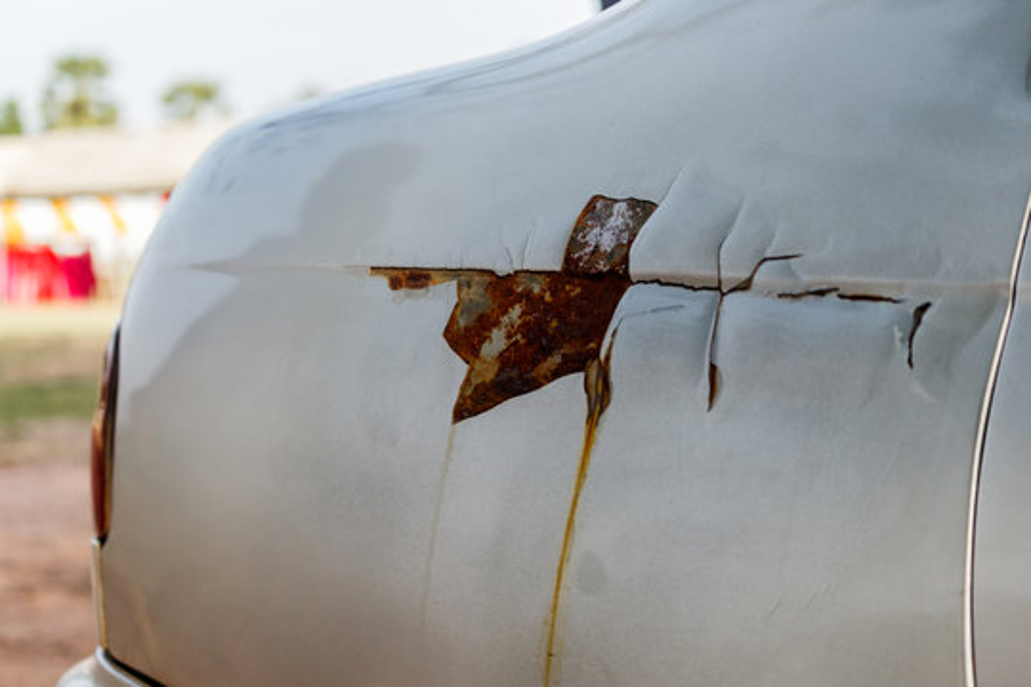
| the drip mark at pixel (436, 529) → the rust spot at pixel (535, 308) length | 0.22m |
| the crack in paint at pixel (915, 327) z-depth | 1.48m |
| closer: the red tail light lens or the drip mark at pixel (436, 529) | the drip mark |
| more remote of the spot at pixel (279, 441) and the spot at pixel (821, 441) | the spot at pixel (279, 441) |
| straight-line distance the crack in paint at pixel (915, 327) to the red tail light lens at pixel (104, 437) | 1.00m |
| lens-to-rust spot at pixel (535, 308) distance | 1.69m |
